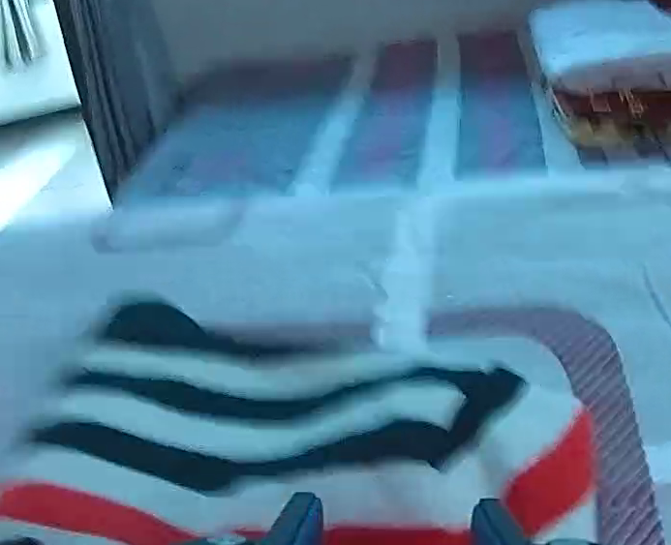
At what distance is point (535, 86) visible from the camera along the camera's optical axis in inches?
56.12

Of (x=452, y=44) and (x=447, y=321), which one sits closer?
(x=447, y=321)

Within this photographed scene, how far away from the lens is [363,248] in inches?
16.48

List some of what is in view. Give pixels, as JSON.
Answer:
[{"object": "garment", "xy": [320, 451]}]

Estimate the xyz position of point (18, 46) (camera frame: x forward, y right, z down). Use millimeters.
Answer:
(3372, -1659, -1195)

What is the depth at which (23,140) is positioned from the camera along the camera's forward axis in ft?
11.21

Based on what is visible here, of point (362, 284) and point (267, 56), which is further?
point (267, 56)

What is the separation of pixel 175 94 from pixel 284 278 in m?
1.62

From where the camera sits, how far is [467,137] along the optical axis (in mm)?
1247

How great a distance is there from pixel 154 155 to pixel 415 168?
565 mm

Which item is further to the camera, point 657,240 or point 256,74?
point 256,74

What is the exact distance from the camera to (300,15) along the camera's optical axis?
1793 mm

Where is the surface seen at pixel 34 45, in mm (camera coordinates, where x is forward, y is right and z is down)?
(3383, -1572, -1193)

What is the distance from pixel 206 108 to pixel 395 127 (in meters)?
0.51

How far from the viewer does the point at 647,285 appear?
342 millimetres

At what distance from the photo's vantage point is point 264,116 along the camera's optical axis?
1512mm

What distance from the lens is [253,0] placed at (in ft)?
5.85

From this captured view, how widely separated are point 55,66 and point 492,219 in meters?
3.53
